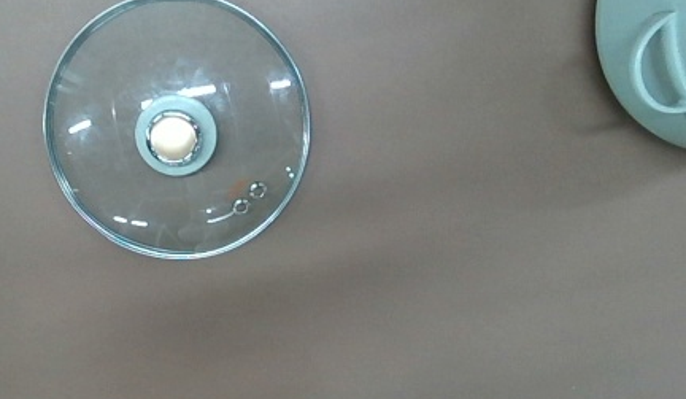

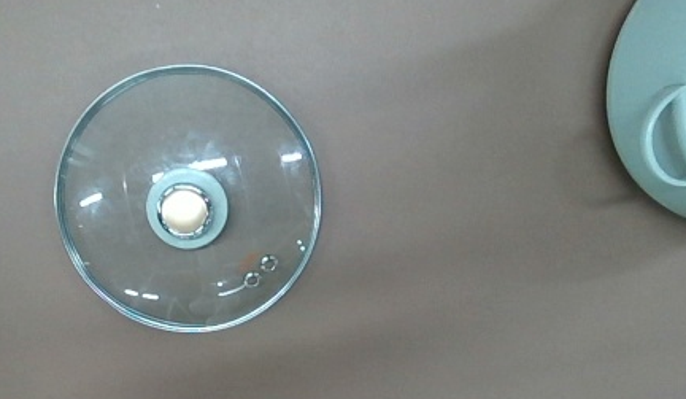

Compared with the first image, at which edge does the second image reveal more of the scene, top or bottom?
Top
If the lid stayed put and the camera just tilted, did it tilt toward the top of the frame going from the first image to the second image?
Yes
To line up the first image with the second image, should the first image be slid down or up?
Down
